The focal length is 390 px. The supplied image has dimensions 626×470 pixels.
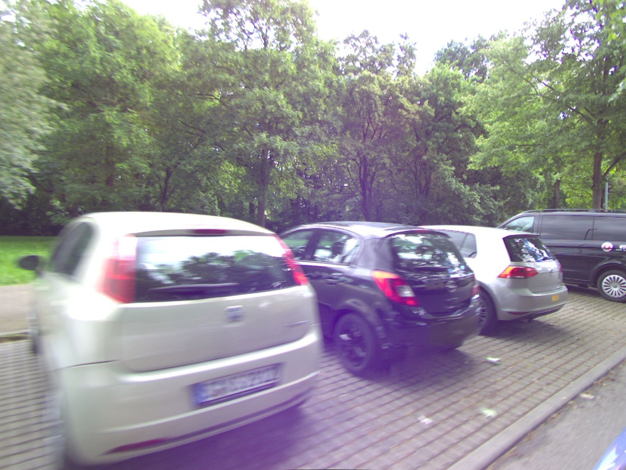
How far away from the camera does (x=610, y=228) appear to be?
26.6 feet

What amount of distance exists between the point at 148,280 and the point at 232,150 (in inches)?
620

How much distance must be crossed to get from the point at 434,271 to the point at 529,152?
31.4ft

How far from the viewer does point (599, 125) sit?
10569mm

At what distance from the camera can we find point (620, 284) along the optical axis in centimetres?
793

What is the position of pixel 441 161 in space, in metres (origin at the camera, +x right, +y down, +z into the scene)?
(7.19, -3.93, 21.42)

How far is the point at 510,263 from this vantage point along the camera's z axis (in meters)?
5.12

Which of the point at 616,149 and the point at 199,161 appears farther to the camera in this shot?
the point at 199,161

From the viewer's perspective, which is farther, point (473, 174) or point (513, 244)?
point (473, 174)

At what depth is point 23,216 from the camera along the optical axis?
34949mm

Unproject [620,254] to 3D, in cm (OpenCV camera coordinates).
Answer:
(650, 41, 795)

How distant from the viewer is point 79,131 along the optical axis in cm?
1623

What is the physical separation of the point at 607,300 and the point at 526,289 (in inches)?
171

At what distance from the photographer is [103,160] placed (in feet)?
57.2

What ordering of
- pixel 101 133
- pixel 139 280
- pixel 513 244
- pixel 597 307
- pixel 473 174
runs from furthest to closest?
pixel 473 174 > pixel 101 133 > pixel 597 307 > pixel 513 244 > pixel 139 280

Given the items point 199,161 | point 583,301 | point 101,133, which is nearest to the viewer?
point 583,301

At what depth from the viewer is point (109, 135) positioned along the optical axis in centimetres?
1610

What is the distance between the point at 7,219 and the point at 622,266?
43.2 meters

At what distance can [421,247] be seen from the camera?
173 inches

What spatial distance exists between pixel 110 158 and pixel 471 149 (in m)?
18.2

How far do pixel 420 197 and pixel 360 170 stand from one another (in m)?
3.94

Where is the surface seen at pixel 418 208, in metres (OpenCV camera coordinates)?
(5.99, -1.47, 21.74)

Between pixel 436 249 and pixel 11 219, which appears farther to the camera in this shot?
pixel 11 219
